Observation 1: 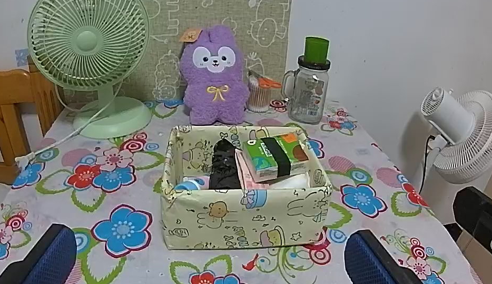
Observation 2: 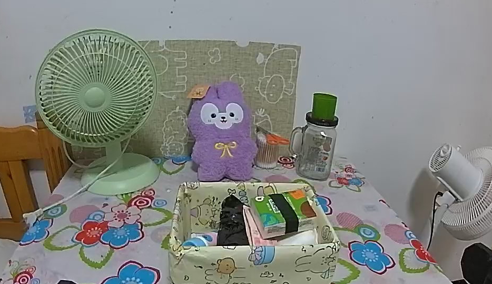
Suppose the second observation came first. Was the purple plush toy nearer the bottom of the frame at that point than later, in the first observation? yes
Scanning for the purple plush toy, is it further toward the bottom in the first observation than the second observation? no
